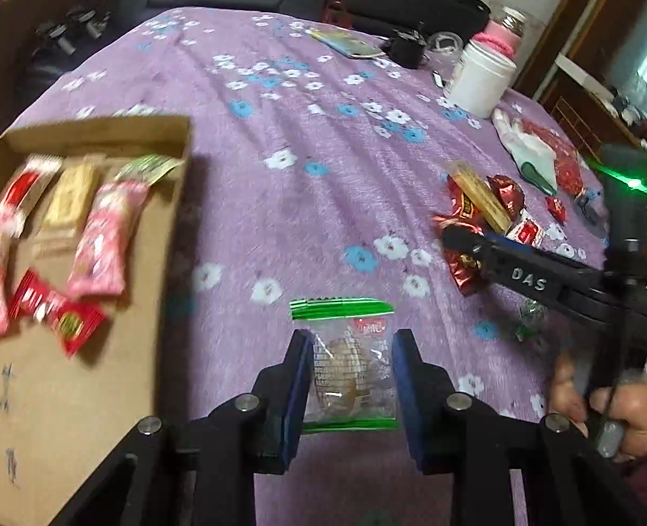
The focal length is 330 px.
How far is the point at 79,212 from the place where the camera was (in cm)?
18.2

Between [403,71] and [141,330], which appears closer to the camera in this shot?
[141,330]

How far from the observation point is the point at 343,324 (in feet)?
0.401

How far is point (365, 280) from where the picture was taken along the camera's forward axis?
223 millimetres

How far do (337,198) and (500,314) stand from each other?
16.1 cm

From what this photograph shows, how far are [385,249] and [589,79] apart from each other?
4.462 ft

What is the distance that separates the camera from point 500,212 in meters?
0.276

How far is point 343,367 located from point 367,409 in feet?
0.058

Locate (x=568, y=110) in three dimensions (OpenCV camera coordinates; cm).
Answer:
(101.5, -63.9, 98.2)

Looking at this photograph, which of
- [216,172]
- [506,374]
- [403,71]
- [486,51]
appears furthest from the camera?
[403,71]

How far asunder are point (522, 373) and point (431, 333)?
84 mm

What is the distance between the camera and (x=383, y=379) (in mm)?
110

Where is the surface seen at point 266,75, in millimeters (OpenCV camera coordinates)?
(-75, -228, 354)

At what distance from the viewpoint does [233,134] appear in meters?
0.278

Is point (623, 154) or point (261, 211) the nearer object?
point (623, 154)

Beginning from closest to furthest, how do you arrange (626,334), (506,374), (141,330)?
(626,334)
(141,330)
(506,374)

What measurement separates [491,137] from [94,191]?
480mm

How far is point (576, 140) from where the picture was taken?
944 millimetres

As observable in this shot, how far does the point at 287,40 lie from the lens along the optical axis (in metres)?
0.449

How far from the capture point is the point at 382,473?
15.2cm

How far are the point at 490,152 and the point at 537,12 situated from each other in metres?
1.747

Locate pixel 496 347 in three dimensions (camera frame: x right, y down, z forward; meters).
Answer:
(0.126, 0.063, 0.213)

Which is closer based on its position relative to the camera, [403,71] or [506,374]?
[506,374]
